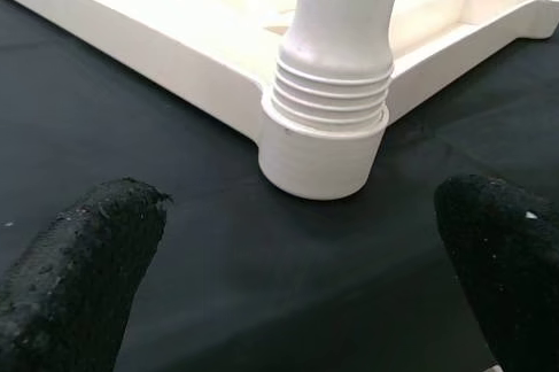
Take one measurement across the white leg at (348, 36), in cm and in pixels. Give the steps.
Physical size ≈ 4.1 cm
Opposite edges: (289, 28), (388, 42)
Size in pixels = √((388 - 289)² + (42 - 28)²) = 100 px
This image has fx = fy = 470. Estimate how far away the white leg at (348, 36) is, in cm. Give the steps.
Distance from the camera = focal length × physical size / size in pixels = 470 × 4.1 / 100 = 19.3 cm
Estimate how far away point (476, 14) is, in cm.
43.1
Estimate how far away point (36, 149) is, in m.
0.24
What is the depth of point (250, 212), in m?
0.21
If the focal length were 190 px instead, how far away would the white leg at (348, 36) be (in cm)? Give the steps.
Distance from the camera = focal length × physical size / size in pixels = 190 × 4.1 / 100 = 7.8 cm
